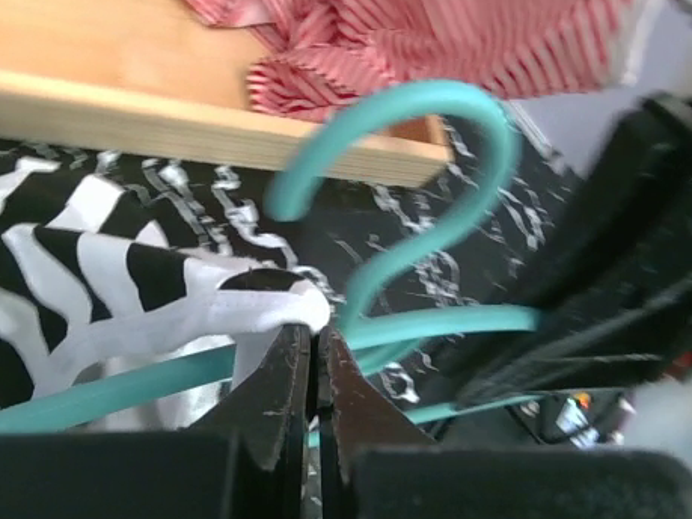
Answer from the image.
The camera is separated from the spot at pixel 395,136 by 55.9cm.
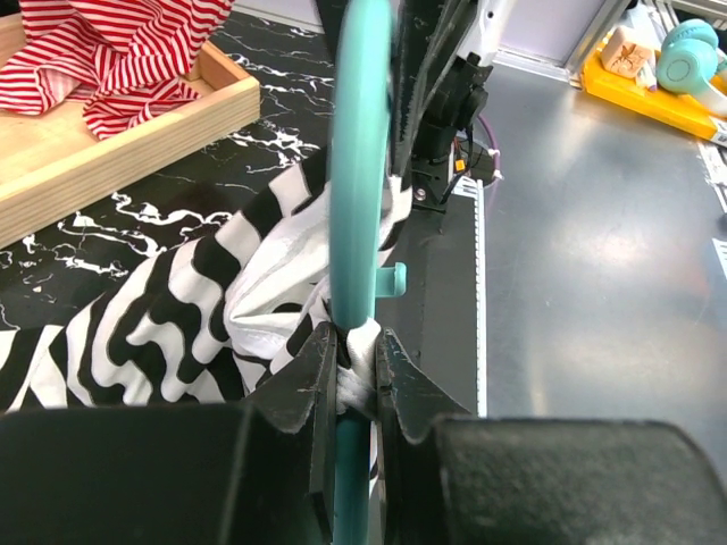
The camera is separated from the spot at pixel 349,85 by 9.8cm.
